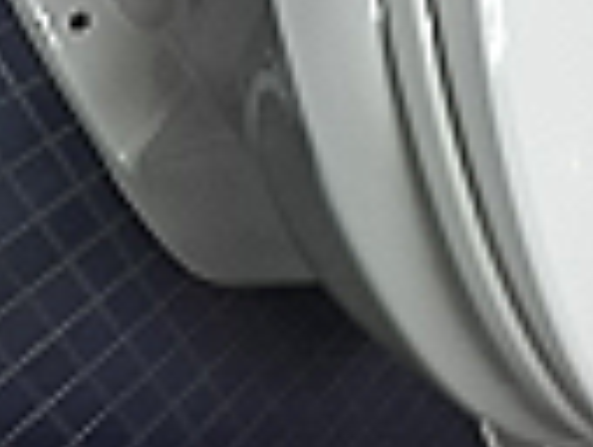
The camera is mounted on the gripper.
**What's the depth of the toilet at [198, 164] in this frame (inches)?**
20.5

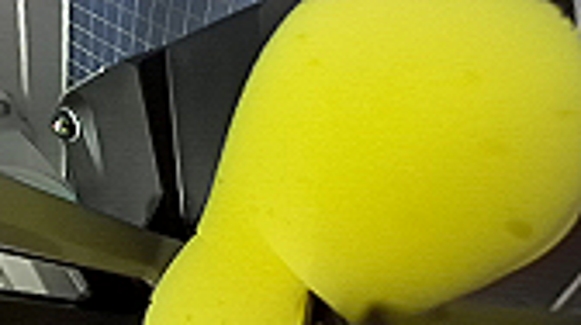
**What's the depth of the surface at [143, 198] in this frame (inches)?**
16.6

